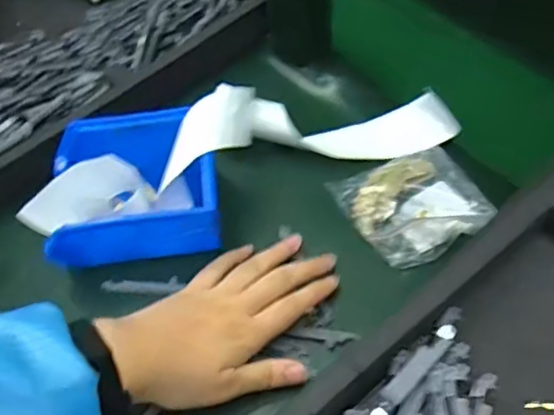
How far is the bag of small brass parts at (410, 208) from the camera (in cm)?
49.1
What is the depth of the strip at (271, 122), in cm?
51.1
